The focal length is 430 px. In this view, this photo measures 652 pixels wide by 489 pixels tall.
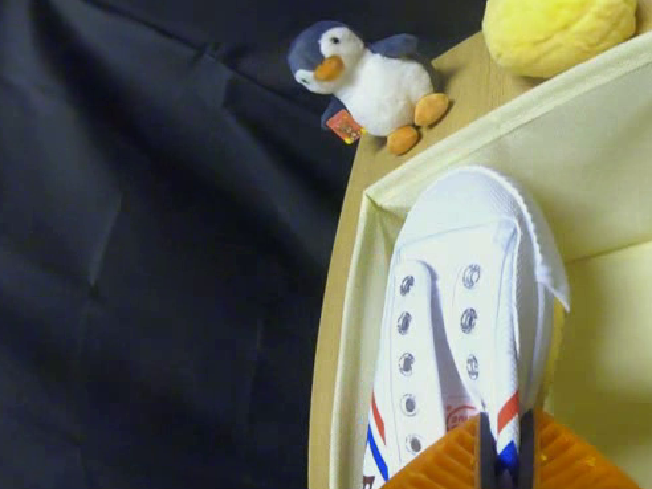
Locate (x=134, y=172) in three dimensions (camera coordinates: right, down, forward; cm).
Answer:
(-41.8, -15.8, 84.3)

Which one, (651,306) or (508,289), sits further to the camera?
(651,306)

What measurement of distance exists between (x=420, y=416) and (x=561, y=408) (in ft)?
0.506

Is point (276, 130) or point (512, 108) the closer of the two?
point (512, 108)

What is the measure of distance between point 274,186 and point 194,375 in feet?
1.655

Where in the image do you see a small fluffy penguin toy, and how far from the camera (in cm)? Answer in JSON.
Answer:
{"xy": [369, 84], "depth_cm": 51.6}

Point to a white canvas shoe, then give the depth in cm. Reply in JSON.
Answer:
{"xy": [457, 316], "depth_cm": 14.5}

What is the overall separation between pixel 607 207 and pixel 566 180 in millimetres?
40

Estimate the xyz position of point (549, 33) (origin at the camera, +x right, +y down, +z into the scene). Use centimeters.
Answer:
(17.4, -21.5, 30.0)

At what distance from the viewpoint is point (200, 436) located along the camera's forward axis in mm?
734

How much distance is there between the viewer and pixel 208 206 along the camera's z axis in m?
0.925

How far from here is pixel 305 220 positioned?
3.432 feet

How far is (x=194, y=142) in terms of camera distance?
0.934 m

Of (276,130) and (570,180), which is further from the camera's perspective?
(276,130)

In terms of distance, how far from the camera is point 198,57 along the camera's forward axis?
876 millimetres

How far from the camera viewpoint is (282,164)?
39.48 inches

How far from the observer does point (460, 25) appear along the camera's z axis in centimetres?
67.6

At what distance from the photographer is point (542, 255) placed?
5.11 inches

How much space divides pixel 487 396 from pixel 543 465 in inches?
1.29
